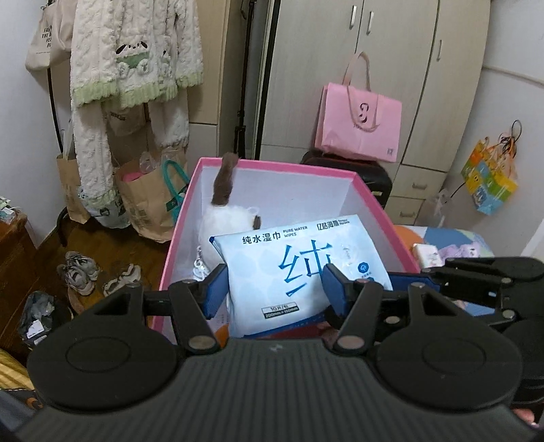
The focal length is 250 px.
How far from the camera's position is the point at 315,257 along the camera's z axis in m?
0.169

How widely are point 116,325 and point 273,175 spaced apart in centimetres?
27.0

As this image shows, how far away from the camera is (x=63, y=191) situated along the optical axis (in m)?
0.921

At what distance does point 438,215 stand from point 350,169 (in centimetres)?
65.1

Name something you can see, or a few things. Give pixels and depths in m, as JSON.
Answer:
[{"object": "blue-and-white wet wipes pack", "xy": [299, 269], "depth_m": 0.161}, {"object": "pink bag", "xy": [360, 126], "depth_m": 0.868}, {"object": "cardigan", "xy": [133, 68], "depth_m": 0.552}, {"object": "open pink box", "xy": [282, 167], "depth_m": 0.310}]

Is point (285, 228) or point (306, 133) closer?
point (285, 228)

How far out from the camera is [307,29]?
2.479ft

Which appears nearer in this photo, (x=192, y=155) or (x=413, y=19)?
(x=413, y=19)

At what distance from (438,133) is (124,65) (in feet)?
4.257

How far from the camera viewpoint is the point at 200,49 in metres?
0.780

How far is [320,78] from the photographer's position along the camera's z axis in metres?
0.871

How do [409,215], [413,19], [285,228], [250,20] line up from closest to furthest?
[285,228], [413,19], [250,20], [409,215]

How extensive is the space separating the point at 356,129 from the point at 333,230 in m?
0.796

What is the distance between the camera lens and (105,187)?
0.658 m

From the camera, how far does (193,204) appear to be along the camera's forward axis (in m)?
0.257

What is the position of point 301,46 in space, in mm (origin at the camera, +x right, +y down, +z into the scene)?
(98, -603, 795)

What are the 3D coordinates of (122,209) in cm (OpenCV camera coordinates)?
(-64.8, -0.1, 94.8)

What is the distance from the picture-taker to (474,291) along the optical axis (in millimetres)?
121
